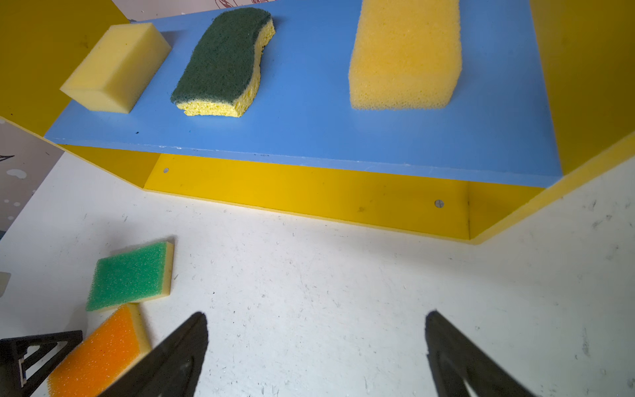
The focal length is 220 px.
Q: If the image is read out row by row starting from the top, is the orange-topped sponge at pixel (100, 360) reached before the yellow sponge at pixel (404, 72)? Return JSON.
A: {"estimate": "no"}
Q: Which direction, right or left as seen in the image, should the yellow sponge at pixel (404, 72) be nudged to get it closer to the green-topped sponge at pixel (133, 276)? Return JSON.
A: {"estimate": "left"}
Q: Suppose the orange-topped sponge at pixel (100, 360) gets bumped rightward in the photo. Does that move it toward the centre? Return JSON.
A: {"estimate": "yes"}
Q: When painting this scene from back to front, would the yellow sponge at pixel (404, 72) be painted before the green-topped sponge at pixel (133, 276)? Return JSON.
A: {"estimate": "no"}
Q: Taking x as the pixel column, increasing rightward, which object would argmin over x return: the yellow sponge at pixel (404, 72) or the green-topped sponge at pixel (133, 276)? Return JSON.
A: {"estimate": "the green-topped sponge"}
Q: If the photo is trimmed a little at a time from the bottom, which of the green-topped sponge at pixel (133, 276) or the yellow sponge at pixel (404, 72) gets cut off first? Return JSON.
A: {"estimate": "the green-topped sponge"}
